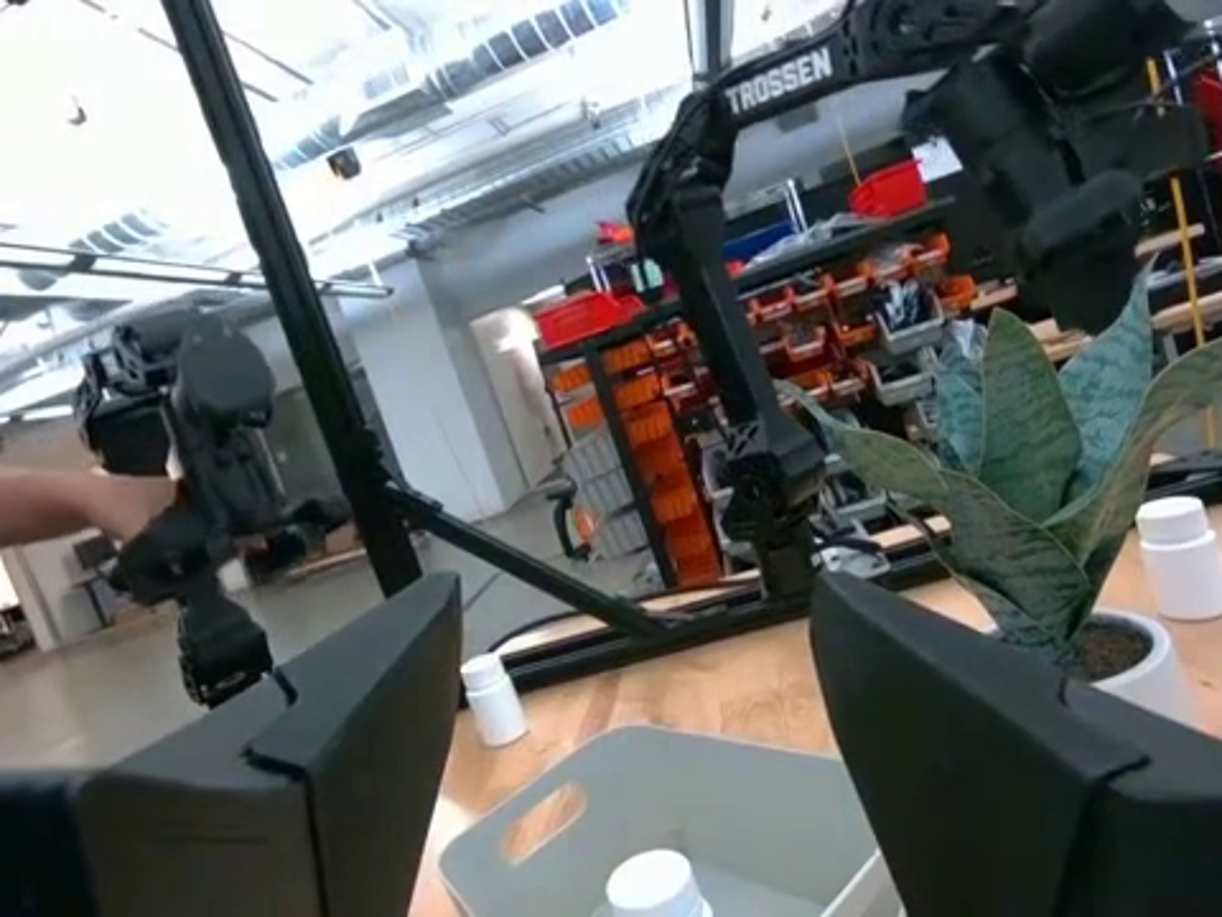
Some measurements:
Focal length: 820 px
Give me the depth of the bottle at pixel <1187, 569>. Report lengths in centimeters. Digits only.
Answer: 52
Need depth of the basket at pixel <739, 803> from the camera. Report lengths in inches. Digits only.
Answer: 16
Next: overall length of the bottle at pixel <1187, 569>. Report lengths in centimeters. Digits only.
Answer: 8
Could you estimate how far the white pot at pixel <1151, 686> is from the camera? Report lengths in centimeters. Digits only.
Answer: 35
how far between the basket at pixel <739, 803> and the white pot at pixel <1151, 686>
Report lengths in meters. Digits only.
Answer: 0.19
